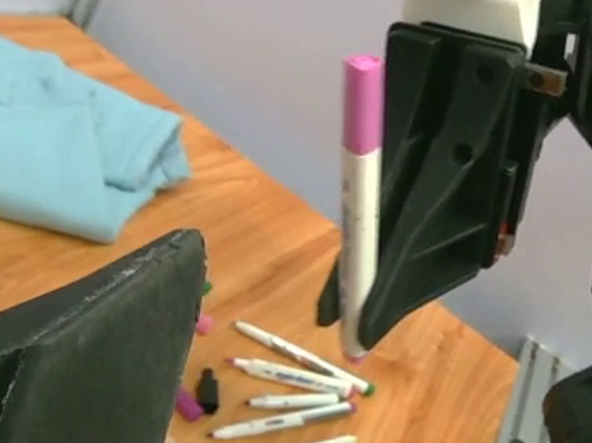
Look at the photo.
(1) Are my fingertips within 20cm of the pen at <356, 218>? Answer in JSON.
Solution: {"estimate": true}
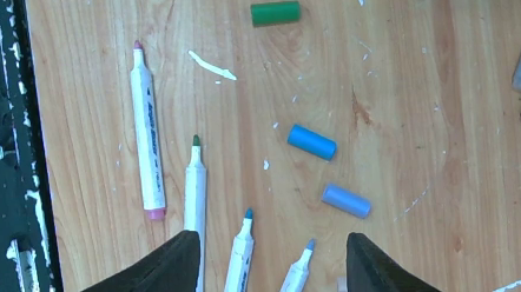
(2) Are my fingertips within 40cm of the dark green cap at <274, 12>? Answer in JSON.
Solution: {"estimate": true}
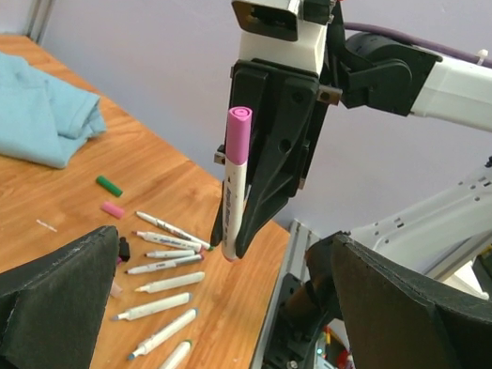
(3) Are my fingertips within 20cm of the pen at <236, 186>? Answer in JSON.
Solution: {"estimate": true}
